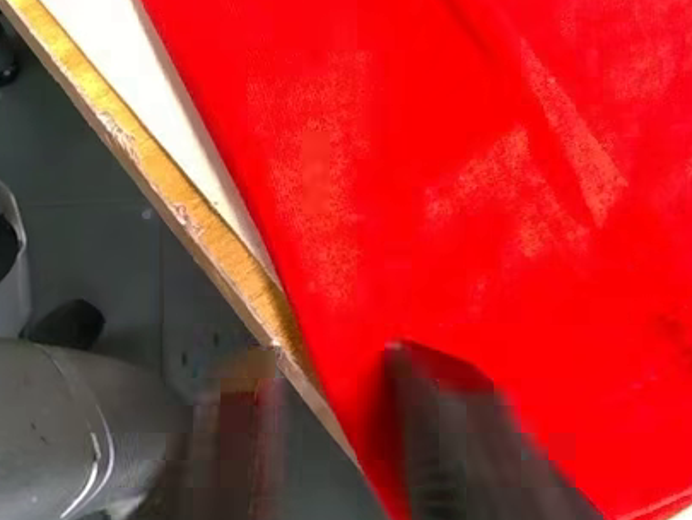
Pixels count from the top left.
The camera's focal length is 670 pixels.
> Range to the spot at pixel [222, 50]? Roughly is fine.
Approximately 13 centimeters.
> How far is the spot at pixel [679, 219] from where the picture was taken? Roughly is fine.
12 centimeters.
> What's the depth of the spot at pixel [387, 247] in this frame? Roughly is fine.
About 11 centimeters from the camera.
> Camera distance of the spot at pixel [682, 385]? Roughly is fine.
Somewhere near 11 centimeters.
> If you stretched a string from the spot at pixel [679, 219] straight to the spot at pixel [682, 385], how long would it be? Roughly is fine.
Approximately 3 centimeters.
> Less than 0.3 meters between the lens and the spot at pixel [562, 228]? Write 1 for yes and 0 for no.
1
